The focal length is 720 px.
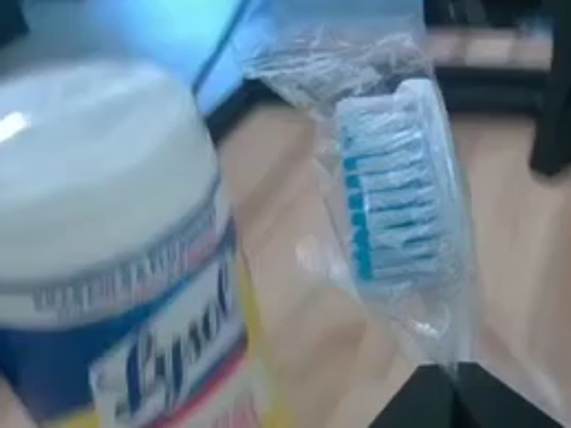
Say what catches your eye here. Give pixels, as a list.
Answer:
- wrapped blue-white toothbrush [395, 195]

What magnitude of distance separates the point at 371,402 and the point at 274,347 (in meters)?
0.081

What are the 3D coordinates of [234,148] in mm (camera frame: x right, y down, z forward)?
(-45, -60, 691)

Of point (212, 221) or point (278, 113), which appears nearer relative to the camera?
point (212, 221)

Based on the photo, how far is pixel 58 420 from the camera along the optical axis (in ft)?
0.960

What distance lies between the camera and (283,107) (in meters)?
0.746

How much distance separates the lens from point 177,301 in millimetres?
268

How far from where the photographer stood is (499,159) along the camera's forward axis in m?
0.591

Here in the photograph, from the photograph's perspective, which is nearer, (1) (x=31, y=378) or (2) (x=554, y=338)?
(1) (x=31, y=378)

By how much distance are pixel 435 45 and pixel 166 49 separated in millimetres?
2686

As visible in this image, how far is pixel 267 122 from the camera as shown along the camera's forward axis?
0.723 metres

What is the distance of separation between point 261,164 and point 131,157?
418 millimetres

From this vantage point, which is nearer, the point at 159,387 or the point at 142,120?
the point at 142,120

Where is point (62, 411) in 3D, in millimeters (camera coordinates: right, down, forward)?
(-85, 77, 286)

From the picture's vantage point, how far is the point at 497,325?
43.7cm

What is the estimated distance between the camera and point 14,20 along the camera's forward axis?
3.704 metres

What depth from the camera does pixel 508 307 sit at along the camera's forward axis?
447 millimetres

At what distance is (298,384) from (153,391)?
0.541 ft
